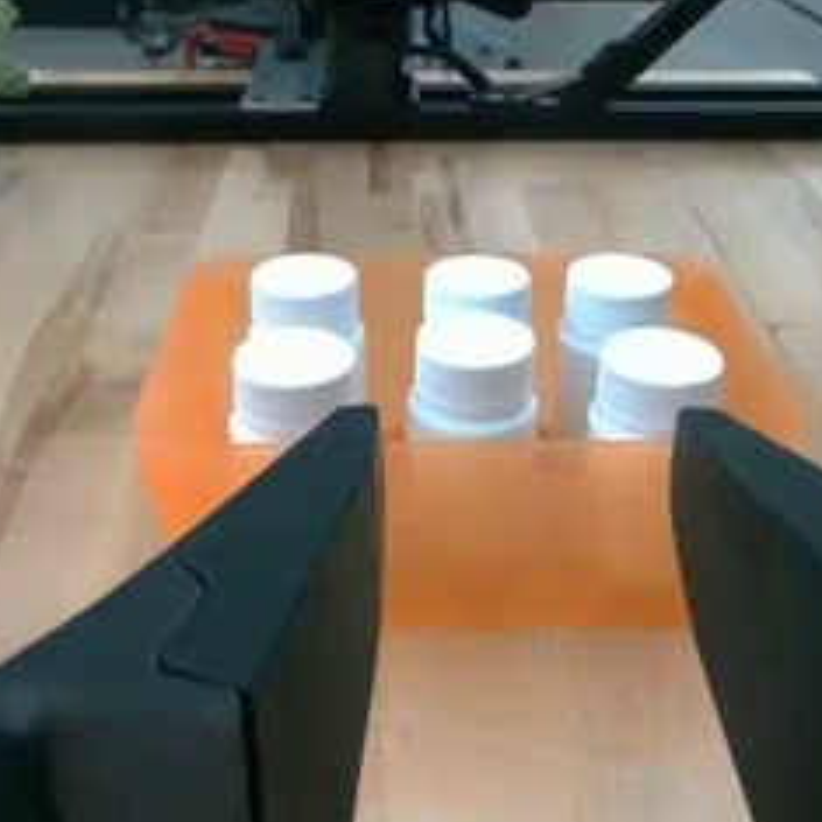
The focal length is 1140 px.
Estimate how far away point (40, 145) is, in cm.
72.7
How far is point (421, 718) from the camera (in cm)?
32.9
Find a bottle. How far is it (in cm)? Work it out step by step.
Position in the image: (655, 358)
Endpoints: (599, 383), (722, 383)
Apparent size = 722 - 599 = 123 px
Physical size ≈ 3.8 cm
Depth = focal length × physical size / apparent size = 1140 × 3.8 / 123 = 35.2 cm
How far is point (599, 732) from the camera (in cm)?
32.5
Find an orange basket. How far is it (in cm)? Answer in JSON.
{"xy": [533, 547], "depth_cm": 34.6}
